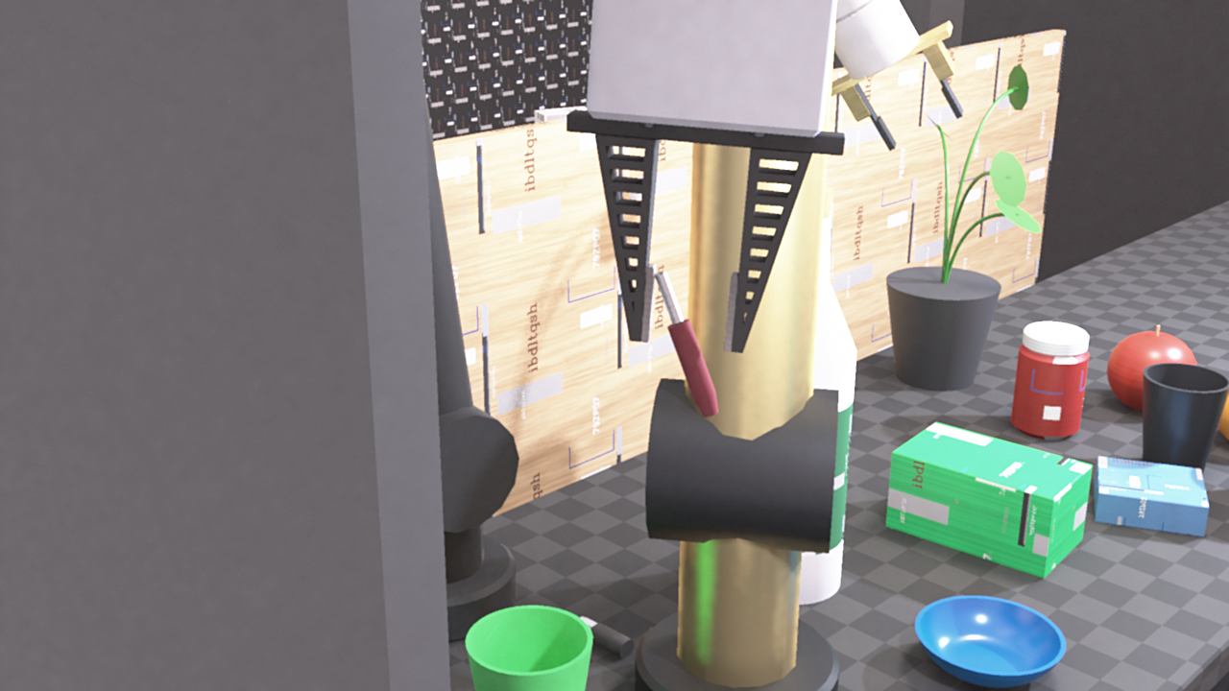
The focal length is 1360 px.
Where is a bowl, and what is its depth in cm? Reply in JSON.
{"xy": [989, 640], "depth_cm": 94.1}
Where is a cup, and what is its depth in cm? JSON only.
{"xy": [1181, 413], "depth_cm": 115.9}
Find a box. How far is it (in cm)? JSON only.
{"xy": [1150, 496], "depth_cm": 110.0}
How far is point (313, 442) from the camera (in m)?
0.357
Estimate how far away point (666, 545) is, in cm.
107.6
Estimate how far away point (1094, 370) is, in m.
1.439
